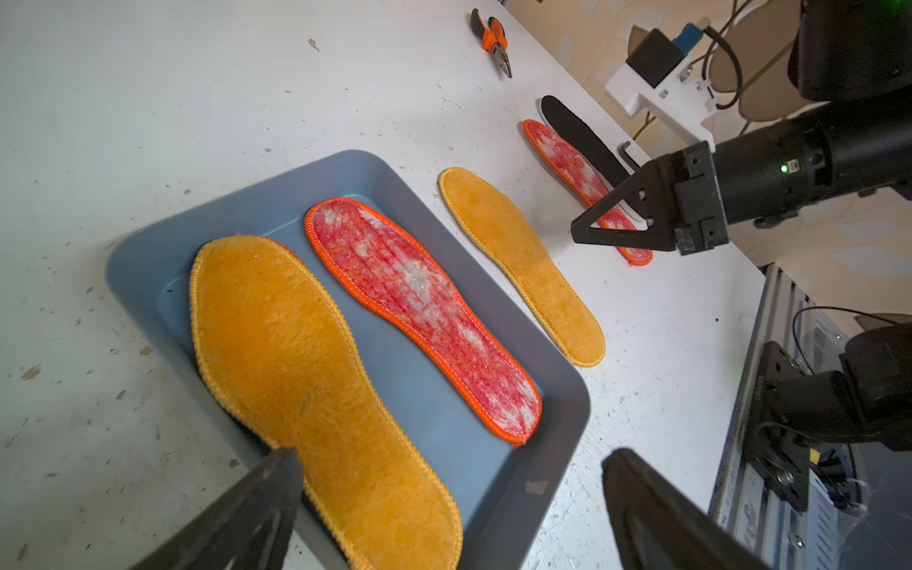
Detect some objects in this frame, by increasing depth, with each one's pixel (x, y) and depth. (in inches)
yellow shoe insole: [273, 347], 7.5 in
gray plastic tray: [502, 494], 8.6 in
red shoe insole: [378, 262], 10.0 in
yellow shoe insole: [487, 216], 13.2 in
orange pliers: [493, 38], 19.5 in

